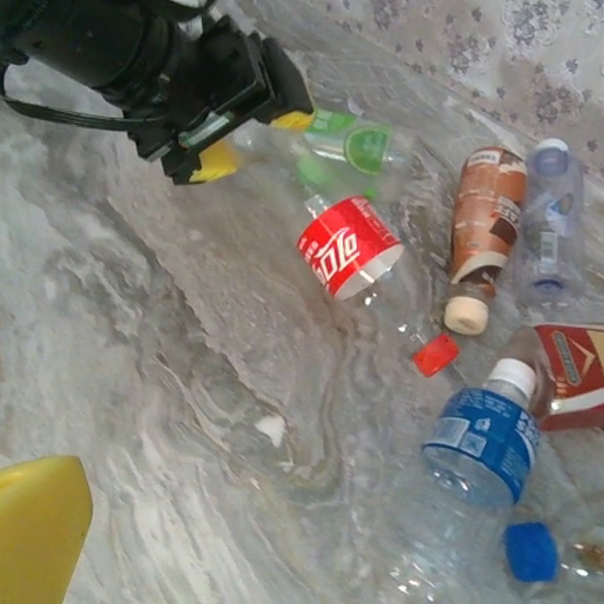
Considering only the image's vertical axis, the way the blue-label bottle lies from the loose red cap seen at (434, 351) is down.
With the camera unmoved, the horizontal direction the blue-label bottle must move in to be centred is left.
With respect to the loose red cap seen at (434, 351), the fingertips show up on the left side of the frame.
